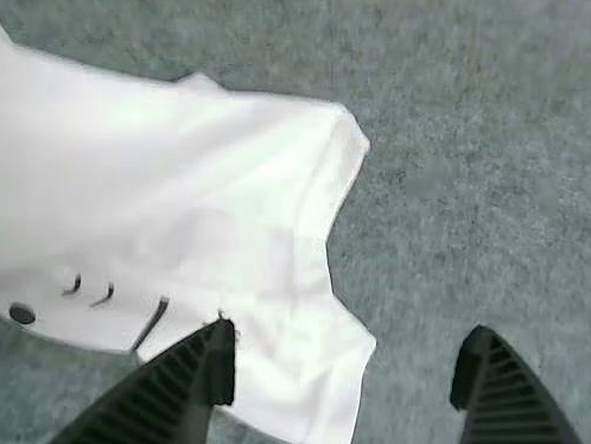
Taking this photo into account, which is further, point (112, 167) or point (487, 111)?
point (487, 111)

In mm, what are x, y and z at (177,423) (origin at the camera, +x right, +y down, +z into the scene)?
(-20, 35, 93)

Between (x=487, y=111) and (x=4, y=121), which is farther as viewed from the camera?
(x=487, y=111)

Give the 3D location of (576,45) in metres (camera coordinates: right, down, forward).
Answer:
(0.173, -0.108, 0.338)

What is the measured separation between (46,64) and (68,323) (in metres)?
0.129

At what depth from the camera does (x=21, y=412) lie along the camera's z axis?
0.217 meters

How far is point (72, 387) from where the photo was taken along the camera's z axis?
0.735 ft

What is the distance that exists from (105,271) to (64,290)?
0.019 meters

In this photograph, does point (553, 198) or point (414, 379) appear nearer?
point (414, 379)

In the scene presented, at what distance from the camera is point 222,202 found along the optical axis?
263 millimetres

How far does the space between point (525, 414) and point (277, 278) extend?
171 millimetres

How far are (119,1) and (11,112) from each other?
84mm

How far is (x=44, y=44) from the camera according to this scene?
0.894 feet

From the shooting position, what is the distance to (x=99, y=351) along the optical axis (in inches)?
9.07

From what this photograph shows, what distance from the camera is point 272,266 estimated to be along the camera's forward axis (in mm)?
257

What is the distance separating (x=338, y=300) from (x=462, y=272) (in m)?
0.067

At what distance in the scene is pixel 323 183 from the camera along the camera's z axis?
276 millimetres

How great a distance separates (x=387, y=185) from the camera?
283mm

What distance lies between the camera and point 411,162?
0.951ft

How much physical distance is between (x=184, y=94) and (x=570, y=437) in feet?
0.779

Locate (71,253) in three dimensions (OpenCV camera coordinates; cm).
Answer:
(-10.1, 1.4, 24.1)
